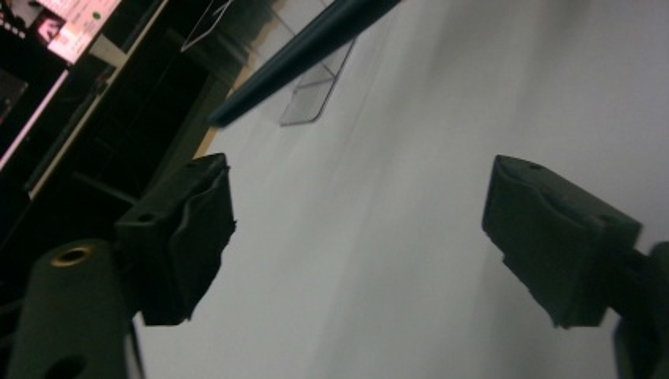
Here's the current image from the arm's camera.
Give the pixel coordinates of the handle.
Answer:
(308, 48)
